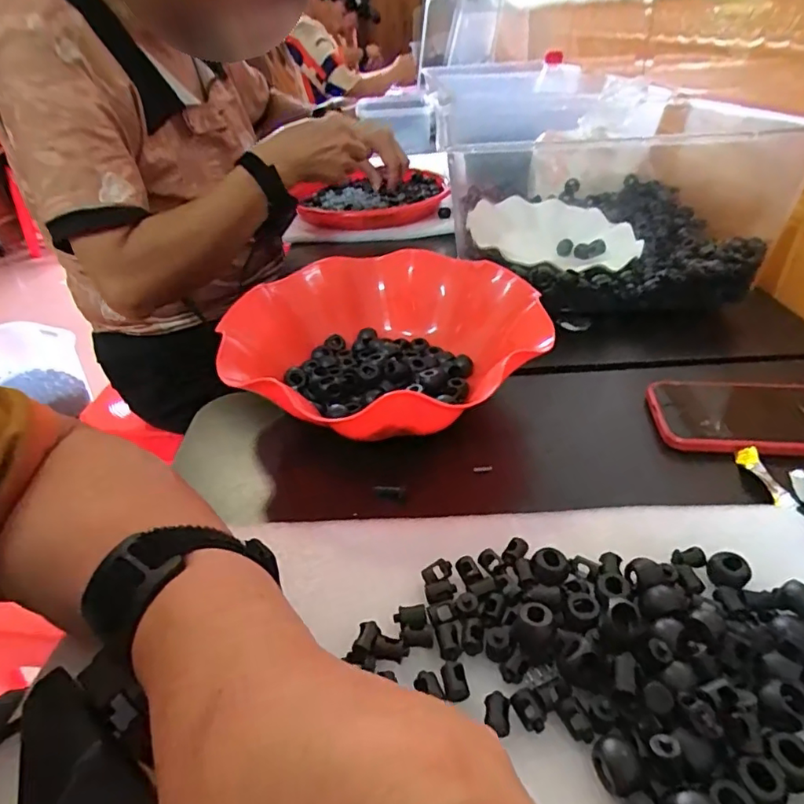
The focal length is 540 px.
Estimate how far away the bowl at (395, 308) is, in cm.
42.3
